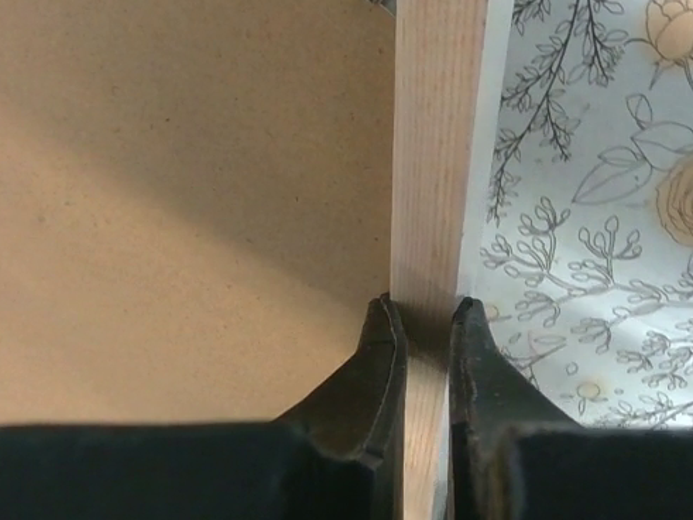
### The spot at (206, 188) is how far from the camera? [cm] Leave out the unit.
20.2

### distance camera the spot at (343, 332)
[cm] Leave out the unit.
21.5

### Now determine: the spot at (311, 156) or the spot at (616, 2), which is farther from the camera?
spot at (311, 156)

### Find the distance between the spot at (71, 92) and the spot at (580, 417). [cm] Leave out the unit.
22.1

### how far is it the spot at (311, 156) to the spot at (500, 160)
[cm] Leave out the unit.
5.8

### Could you tell me how far apart the spot at (616, 2) and the spot at (343, 332) really are? [cm] Leave out the unit.
13.4

